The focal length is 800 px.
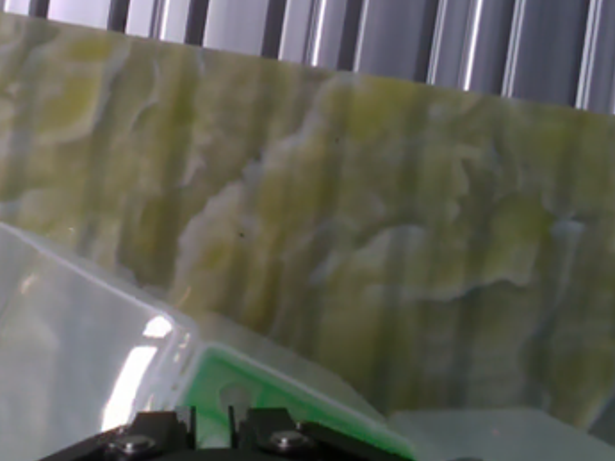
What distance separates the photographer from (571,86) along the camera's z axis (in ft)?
1.431

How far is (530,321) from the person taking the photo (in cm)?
43.4

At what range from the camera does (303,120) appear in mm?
414

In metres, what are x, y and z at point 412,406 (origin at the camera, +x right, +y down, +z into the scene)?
(0.053, 0.091, 0.427)

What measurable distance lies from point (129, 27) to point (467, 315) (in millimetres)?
229

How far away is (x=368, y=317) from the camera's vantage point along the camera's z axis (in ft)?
1.385

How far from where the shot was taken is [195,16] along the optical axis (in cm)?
40.7

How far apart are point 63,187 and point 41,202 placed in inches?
0.51

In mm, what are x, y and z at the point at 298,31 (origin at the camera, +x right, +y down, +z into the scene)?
(-5, -103, 414)

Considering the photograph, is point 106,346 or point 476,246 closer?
point 106,346

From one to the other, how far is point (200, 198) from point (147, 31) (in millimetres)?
90

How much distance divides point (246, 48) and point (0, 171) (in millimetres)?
140

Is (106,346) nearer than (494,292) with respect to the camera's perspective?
Yes

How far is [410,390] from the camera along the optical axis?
427 millimetres

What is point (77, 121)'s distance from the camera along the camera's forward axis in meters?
0.397

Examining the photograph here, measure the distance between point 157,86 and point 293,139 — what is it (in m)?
0.075

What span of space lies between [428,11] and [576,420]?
0.226 metres

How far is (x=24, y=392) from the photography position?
39.8 cm

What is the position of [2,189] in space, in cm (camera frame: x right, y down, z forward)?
(-15.3, -2.0, 39.3)

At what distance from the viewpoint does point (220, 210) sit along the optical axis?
409 millimetres
